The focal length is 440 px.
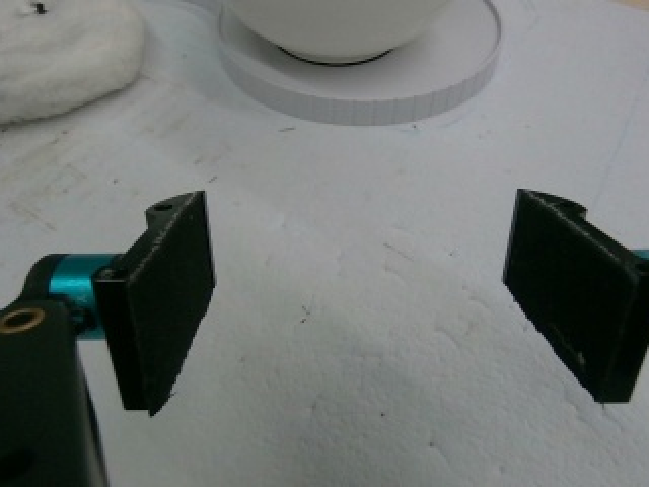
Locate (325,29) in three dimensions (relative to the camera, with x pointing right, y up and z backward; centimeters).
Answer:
(0.0, 9.4, -19.2)

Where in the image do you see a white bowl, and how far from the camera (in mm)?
(335, 23), 188 mm

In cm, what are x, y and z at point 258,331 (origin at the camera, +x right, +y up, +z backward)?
(-2.3, -3.1, -15.6)

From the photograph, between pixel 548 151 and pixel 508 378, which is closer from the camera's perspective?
pixel 508 378

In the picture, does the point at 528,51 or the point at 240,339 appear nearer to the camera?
the point at 240,339

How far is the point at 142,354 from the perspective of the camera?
0.07 metres

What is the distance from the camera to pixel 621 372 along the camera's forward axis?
0.260ft

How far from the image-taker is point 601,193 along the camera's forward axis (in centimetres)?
19.4

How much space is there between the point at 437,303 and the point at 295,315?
0.05 meters

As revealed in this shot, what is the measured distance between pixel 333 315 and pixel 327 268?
20 millimetres

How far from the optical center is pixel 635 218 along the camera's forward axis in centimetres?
18.6

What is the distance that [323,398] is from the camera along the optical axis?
0.14 meters

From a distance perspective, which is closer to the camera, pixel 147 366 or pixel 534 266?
pixel 147 366

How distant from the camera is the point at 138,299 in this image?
2.88 inches

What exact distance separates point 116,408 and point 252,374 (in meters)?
0.04

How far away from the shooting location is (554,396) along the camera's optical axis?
14.2 cm

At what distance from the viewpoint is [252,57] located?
0.23 m

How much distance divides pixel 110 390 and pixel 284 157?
12.1 cm
